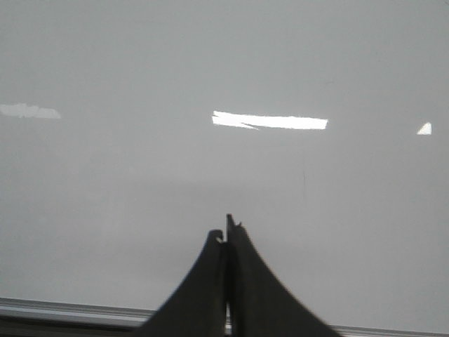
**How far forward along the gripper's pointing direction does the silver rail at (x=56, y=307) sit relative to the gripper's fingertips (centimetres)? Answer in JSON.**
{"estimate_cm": 19.9}

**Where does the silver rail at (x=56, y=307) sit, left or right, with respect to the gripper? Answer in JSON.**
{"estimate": "left"}

